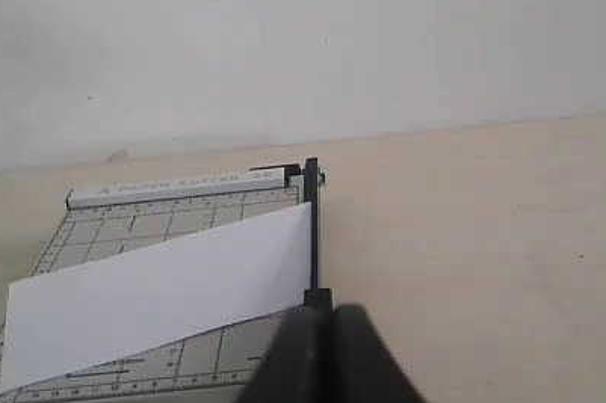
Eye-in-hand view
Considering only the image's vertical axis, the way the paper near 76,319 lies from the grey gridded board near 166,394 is up.
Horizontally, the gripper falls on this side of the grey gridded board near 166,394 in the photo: right
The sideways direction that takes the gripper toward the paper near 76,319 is left.
